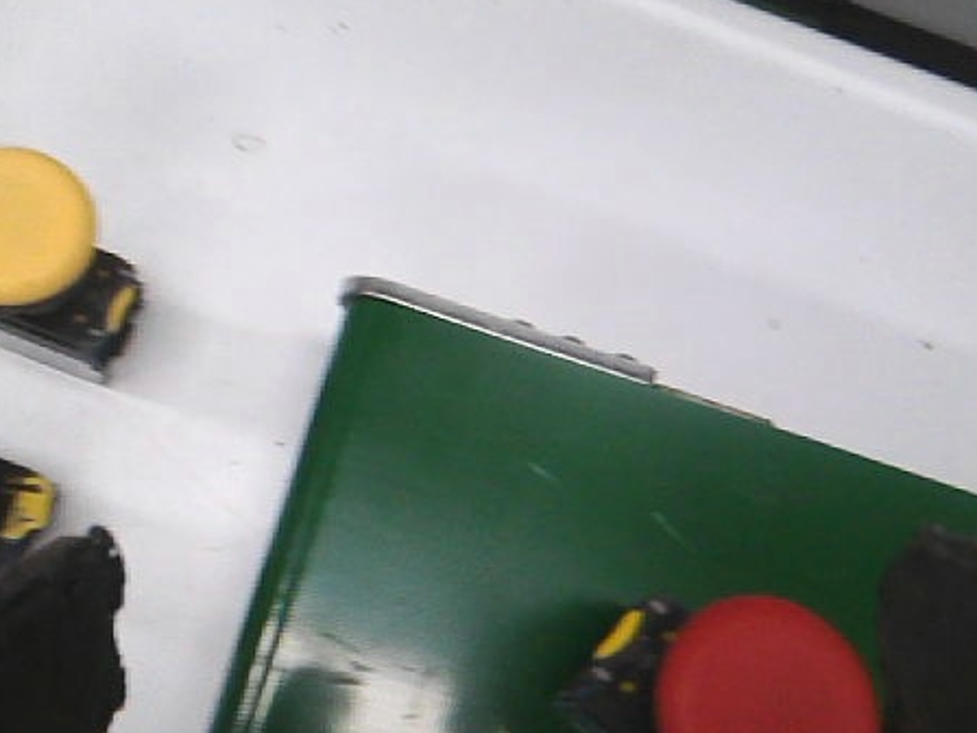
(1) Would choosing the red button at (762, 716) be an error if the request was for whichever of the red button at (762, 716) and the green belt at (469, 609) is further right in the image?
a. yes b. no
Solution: b
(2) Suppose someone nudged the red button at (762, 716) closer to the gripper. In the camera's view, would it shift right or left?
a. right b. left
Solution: b
